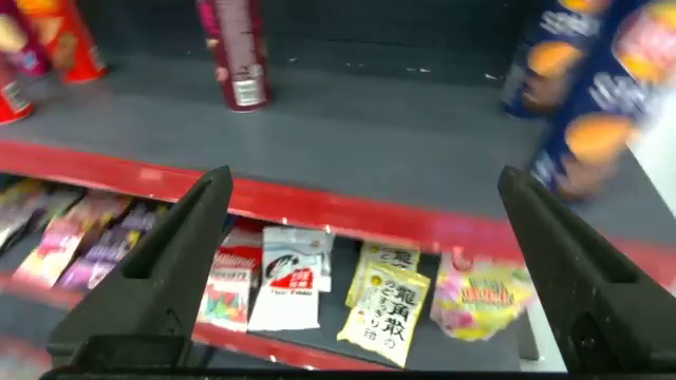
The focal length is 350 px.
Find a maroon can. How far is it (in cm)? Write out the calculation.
Position in the image: (230, 17)
Edge pixels: (213, 57), (264, 48)
Span in the image = √((264 - 213)² + (57 - 48)²) = 52 px
Actual span ≈ 6.2 cm
Distance from the camera = focal length × actual span / span in the image = 350 × 6.2 / 52 = 41.7 cm
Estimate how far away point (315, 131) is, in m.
0.428
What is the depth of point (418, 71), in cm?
53.7
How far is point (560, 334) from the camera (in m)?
0.089
